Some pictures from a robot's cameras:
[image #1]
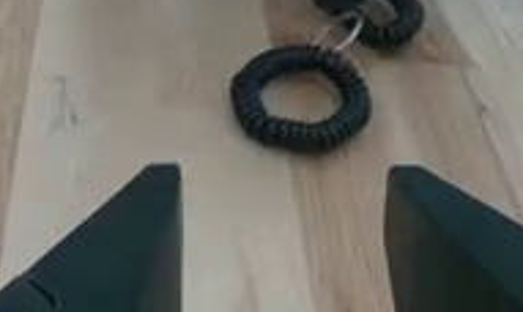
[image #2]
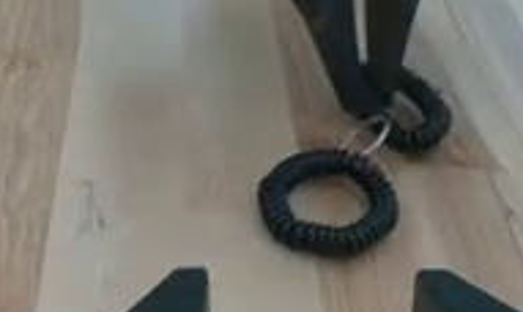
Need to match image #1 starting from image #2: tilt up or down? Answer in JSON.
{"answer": "down"}
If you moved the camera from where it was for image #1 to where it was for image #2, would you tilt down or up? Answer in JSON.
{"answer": "up"}
